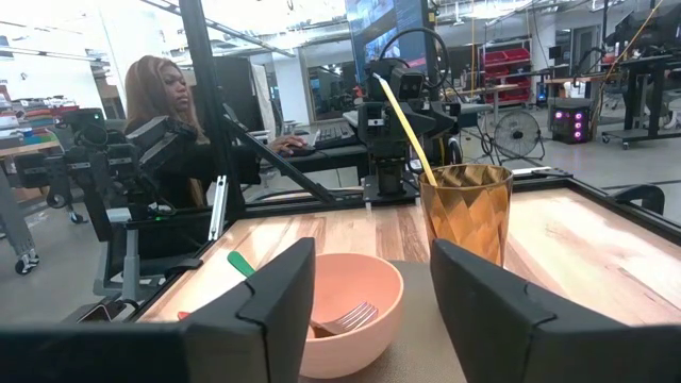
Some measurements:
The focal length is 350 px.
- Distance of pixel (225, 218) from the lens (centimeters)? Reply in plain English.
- The camera's distance to pixel (225, 218) comes out to 77.5 cm.
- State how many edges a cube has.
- A cube has 12 edges.
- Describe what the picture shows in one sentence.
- A gripper faces a pink bowl with a fork in it and a shiny gold cup holding a yellow stick, with robot arms and a person seated at a computer in the workshop behind.
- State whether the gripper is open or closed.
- The gripper is open.
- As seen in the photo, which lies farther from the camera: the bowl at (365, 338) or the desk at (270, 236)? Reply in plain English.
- Ranking the bowl at (365, 338) and the desk at (270, 236) by depth, the farther comes out as the desk.
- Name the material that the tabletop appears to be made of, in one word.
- Wood
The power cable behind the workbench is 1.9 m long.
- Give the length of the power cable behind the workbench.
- 1.9 m
